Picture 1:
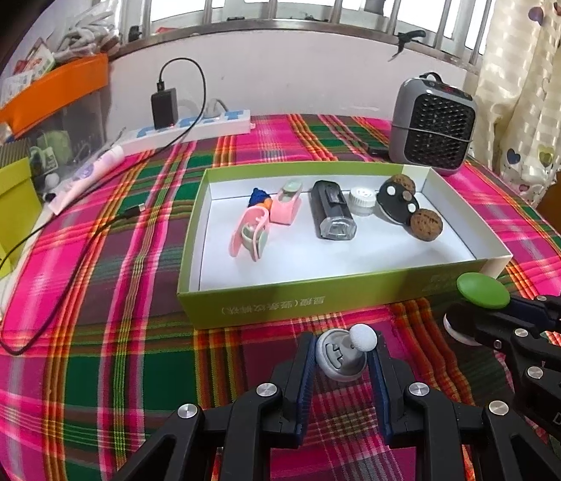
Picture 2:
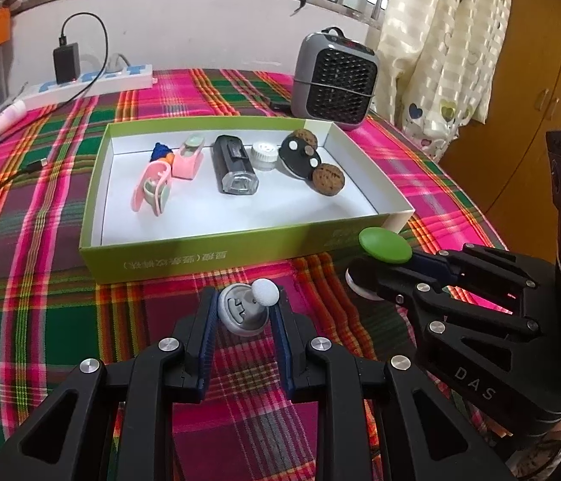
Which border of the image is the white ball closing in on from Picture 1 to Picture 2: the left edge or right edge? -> left edge
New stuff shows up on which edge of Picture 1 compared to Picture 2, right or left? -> left
